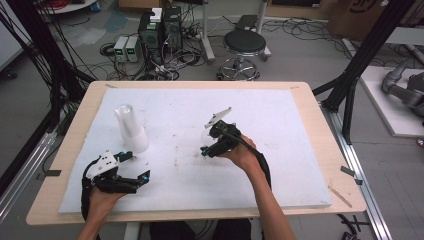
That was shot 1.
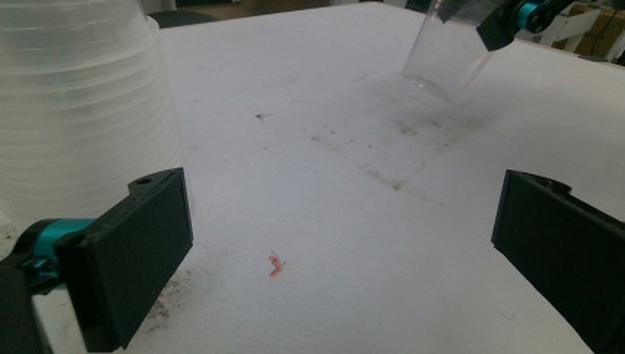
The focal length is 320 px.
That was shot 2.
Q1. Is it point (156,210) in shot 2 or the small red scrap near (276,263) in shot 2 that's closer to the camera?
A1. Looks like point (156,210) in shot 2.

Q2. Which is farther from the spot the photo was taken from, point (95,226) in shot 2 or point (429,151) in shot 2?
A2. Point (429,151) in shot 2 is deeper.

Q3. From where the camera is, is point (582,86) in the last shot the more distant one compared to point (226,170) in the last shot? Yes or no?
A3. yes

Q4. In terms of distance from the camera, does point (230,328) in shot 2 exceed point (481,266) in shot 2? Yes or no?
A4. no

